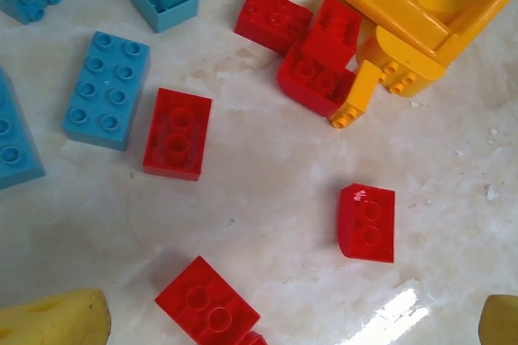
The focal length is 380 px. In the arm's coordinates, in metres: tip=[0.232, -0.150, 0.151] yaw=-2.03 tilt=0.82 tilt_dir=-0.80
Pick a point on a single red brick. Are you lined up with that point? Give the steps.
Single red brick: at (367, 220)
Spot straight below the gripper: (220, 300)
Error right in the picture ≈ 0.090 m
Error up in the picture ≈ 0.049 m
Picture right, in the arm's axes = (cos(yaw), sin(yaw)) = (cos(-2.03), sin(-2.03)) = (-0.443, -0.896)
Picture up, in the arm's axes = (-sin(yaw), cos(yaw)) = (0.896, -0.443)
Move = error right * picture right + error up * picture up = 0.090 * (-0.443, -0.896) + 0.049 * (0.896, -0.443) = (0.004, -0.102) m
New position = tip + move = (0.232, -0.150) + (0.004, -0.102) = (0.236, -0.252) m
Length of the move = sqrt(0.004^2 + (-0.102)^2) = 0.102 m
Lined up (within 0.02 m)? 0.102 >= 0.02, so no
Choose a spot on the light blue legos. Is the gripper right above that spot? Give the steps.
Light blue legos: at (106, 89)
Spot straight below the gripper: (220, 300)
Error right in the picture ≈ -0.072 m
Error up in the picture ≈ 0.114 m
Picture right, in the arm's axes = (cos(yaw), sin(yaw)) = (cos(-2.03), sin(-2.03)) = (-0.443, -0.896)
Picture up, in the arm's axes = (-sin(yaw), cos(yaw)) = (0.896, -0.443)
Move = error right * picture right + error up * picture up = -0.072 * (-0.443, -0.896) + 0.114 * (0.896, -0.443) = (0.134, 0.014) m
New position = tip + move = (0.232, -0.150) + (0.134, 0.014) = (0.366, -0.136) m
Length of the move = sqrt(0.134^2 + 0.014^2) = 0.135 m
Lined up (within 0.02 m)? 0.135 >= 0.02, so no
